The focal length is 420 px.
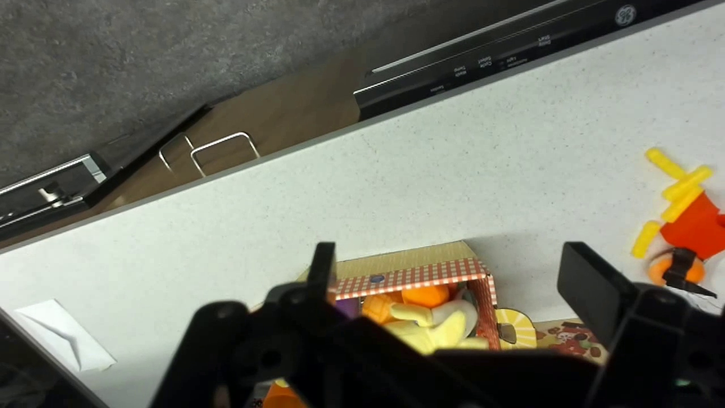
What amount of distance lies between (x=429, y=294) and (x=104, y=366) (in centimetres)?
65.2

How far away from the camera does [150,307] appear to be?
67.6 cm

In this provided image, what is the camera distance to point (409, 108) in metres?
0.477

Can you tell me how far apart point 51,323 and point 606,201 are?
2.900ft

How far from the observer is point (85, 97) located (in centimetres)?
140.2

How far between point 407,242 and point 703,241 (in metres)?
0.355

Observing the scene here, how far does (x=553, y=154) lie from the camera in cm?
48.4

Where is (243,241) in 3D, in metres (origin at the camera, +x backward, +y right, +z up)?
(-0.591, -0.171, -0.053)

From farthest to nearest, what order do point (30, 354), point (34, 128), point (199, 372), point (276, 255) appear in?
1. point (34, 128)
2. point (30, 354)
3. point (276, 255)
4. point (199, 372)

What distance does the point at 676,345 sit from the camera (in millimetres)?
89

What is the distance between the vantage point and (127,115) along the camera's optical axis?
4.668ft

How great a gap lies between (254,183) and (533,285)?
16.25 inches

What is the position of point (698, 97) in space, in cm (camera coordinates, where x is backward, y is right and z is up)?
(-43.6, 35.0, 11.3)

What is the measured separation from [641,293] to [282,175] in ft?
1.493

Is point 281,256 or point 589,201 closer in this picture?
point 589,201

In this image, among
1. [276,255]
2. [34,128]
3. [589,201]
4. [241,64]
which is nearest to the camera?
[589,201]

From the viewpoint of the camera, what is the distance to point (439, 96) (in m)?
0.471

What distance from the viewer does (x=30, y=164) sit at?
1562 millimetres

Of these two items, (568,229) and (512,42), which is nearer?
(512,42)

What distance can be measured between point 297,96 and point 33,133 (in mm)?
1227

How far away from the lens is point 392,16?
115.9 centimetres

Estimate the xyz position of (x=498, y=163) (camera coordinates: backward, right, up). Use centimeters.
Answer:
(-49.6, 16.1, 4.9)
